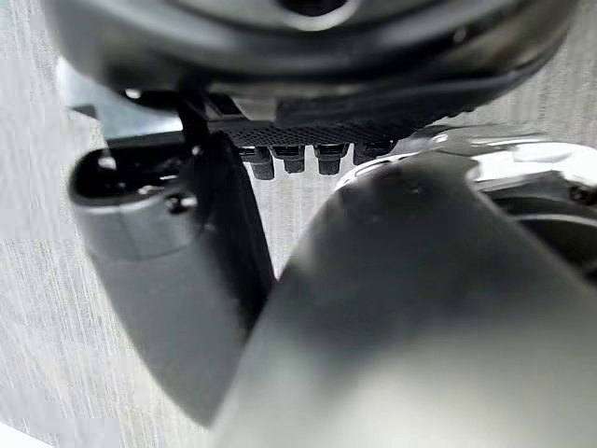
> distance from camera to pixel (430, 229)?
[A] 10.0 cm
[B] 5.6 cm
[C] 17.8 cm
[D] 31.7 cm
[A]
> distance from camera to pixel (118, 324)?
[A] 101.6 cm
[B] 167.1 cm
[A]
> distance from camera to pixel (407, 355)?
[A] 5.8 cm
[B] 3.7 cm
[A]
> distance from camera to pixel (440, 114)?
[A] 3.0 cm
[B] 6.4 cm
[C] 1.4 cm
[B]
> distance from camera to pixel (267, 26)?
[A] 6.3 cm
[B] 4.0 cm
[B]
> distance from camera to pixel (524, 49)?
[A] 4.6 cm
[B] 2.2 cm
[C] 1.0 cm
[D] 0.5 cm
[A]
